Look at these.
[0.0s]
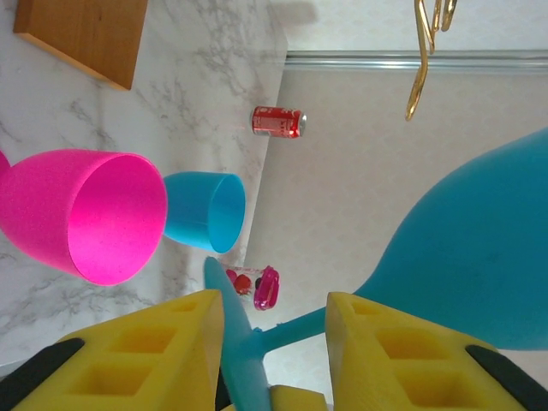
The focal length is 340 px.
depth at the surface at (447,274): 11 cm
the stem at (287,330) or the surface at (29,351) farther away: the surface at (29,351)
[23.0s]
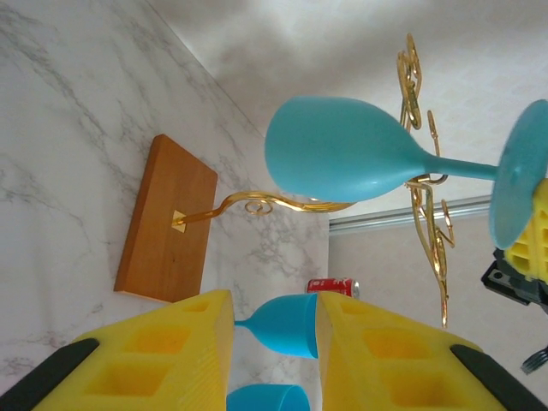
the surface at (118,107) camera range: 42 cm
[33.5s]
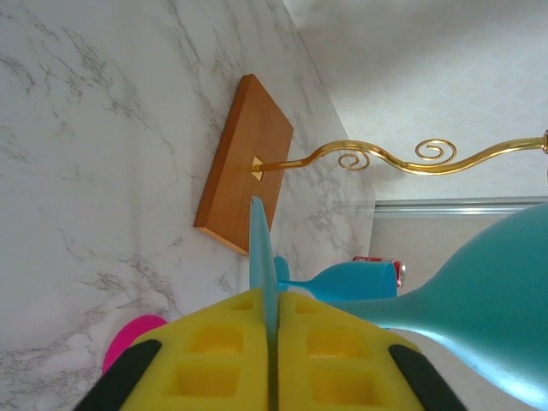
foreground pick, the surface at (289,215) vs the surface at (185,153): the surface at (185,153)
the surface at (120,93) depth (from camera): 29 cm
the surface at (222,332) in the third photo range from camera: 7 cm
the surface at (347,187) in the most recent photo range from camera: 78 cm
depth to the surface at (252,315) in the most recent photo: 7 cm
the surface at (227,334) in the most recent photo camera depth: 7 cm
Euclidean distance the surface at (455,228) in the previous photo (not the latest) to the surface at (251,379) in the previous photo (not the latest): 66 cm
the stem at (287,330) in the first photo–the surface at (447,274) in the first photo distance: 6 cm
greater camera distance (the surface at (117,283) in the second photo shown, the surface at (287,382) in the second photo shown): the surface at (287,382) in the second photo shown
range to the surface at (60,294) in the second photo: 33 cm
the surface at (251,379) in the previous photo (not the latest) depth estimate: 56 cm
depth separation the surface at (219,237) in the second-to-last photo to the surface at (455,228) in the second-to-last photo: 33 cm
